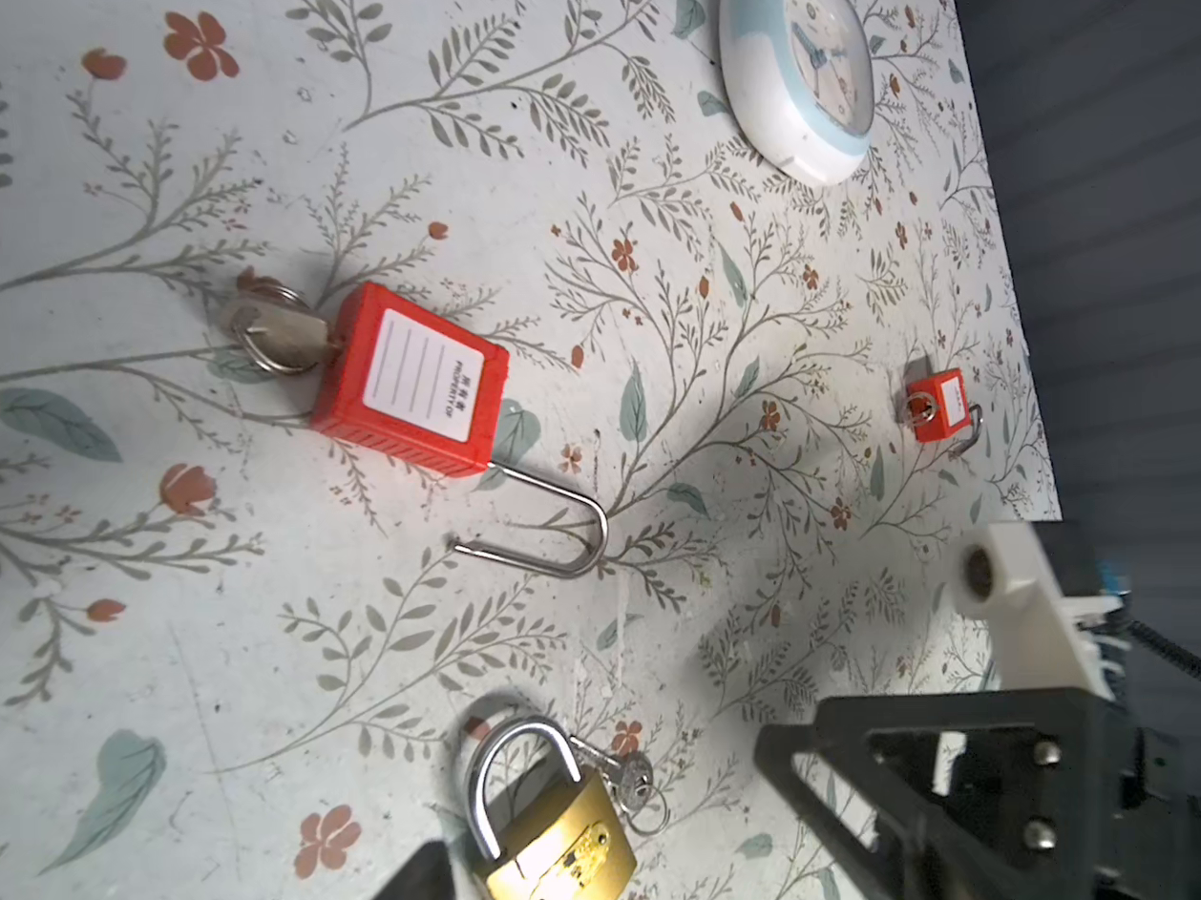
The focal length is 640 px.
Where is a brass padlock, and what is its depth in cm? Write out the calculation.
Location: (564, 866)
Edge pixels: (491, 863), (617, 814)
Size in pixels = √((617 - 491)² + (863 - 814)²) = 135 px
Actual size ≈ 4.4 cm
Depth = focal length · actual size / size in pixels = 640 · 4.4 / 135 = 20.9 cm
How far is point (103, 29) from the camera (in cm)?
15.6
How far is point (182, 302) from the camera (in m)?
0.163
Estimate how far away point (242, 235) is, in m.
0.174
